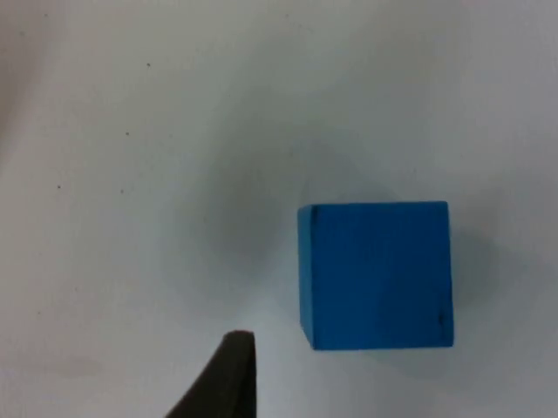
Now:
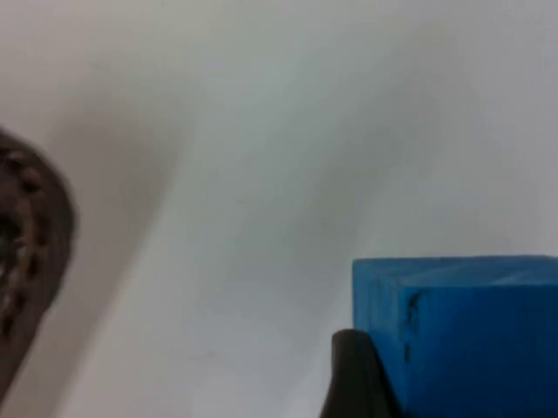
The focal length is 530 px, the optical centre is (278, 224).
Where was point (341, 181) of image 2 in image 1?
[273, 113]
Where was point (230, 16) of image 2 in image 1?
out of view
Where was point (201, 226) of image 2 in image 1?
[60, 180]
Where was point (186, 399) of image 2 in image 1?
out of view
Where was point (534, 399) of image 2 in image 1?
moved
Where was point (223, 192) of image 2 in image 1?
[93, 128]
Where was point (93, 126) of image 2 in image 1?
out of view
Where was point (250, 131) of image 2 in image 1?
[134, 31]
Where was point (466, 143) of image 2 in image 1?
[456, 57]
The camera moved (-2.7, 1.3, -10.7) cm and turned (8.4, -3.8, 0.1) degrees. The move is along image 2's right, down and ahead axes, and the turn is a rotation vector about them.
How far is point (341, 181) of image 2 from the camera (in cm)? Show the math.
Match in image 1: (273, 113)
Lens distortion: small
With the camera's turn undone = (273, 113) rotated by (-8.4, 3.8, -0.1) degrees = (308, 192)
Disparity in x = 308 − 341 = -33 px
Pixels from centre = 308 − 278 = 30 px
Depth = (focal length × move right − pixels from centre × move ahead) ÷ disparity = (530 × (-2.7) − 30 × (-10.7)) ÷ (-33) = (-1431 − (-321)) ÷ (-33) = -1110 ÷ (-33) = 33.6 cm
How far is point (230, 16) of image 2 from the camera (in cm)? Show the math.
Match in image 1: out of view, so can't triangulate
Depth by eye ≈ 35.9 cm
